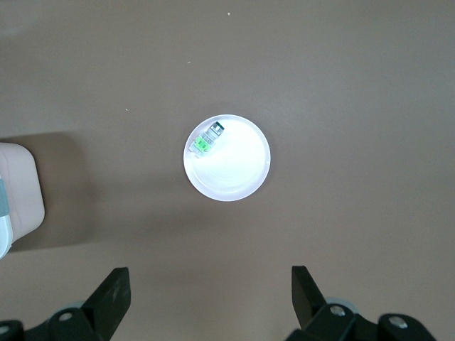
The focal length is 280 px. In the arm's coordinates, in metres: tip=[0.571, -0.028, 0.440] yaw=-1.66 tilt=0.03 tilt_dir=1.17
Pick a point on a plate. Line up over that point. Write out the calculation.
Plate: pixel (232, 170)
Spot straight below the gripper: (228, 177)
Offset right in the picture ≈ 0.009 m
Offset up in the picture ≈ 0.016 m
Picture right, in the arm's axes = (cos(yaw), sin(yaw)) = (cos(-1.66), sin(-1.66)) = (-0.089, -0.996)
Picture up, in the arm's axes = (-sin(yaw), cos(yaw)) = (0.996, -0.089)
Move = offset right × picture right + offset up × picture up = 0.009 × (-0.089, -0.996) + 0.016 × (0.996, -0.089) = (0.015, -0.010) m
New position = tip + move = (0.571, -0.028) + (0.015, -0.010) = (0.586, -0.038) m
Length of the move = √(0.015² + (-0.010)²) = 0.018 m
Lined up before moving (within 0.02 m)? 0.018 < 0.02, so yes
